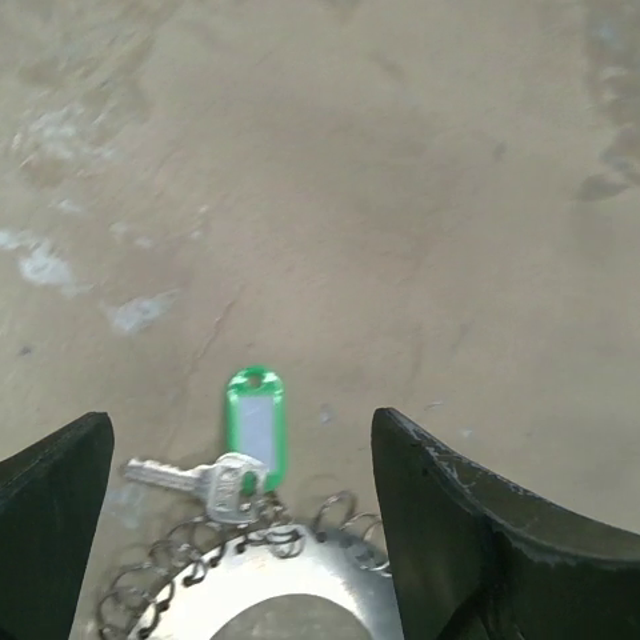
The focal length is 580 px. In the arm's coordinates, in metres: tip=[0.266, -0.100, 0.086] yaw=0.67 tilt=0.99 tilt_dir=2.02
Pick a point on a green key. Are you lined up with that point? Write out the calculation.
Green key: at (254, 419)
Where the gripper would land if lowered straight down: (186, 412)
Gap right in the image ≈ 0.025 m
Gap up in the image ≈ -0.002 m
Image right, in the arm's axes = (cos(yaw), sin(yaw)) = (cos(0.67), sin(0.67)) = (0.784, 0.621)
Image up, in the arm's axes = (-sin(yaw), cos(yaw)) = (-0.621, 0.784)
Move = gap right × image right + gap up × image up = 0.025 × (0.784, 0.621) + (-0.002) × (-0.621, 0.784) = (0.021, 0.014) m
Goal = tip + move = (0.266, -0.100) + (0.021, 0.014) = (0.287, -0.086) m
Distance to move = √(0.021² + 0.014²) = 0.025 m
Lined up (within 0.02 m)? 0.025 ≥ 0.02, so no
